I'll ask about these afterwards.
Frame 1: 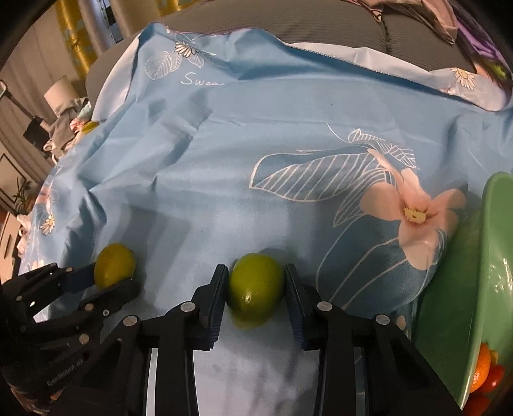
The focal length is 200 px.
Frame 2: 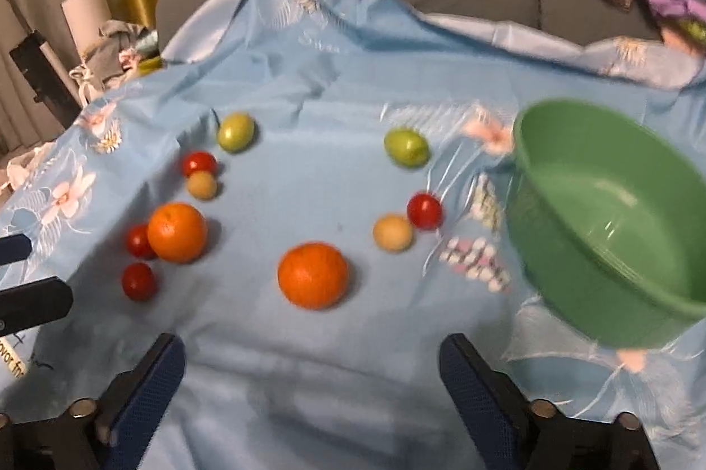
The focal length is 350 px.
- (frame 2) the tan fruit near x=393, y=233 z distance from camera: 22.7 cm.
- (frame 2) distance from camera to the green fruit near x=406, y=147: 28.2 cm.
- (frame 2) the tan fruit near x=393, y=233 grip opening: 2.9 cm.
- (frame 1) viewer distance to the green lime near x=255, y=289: 9.7 cm.
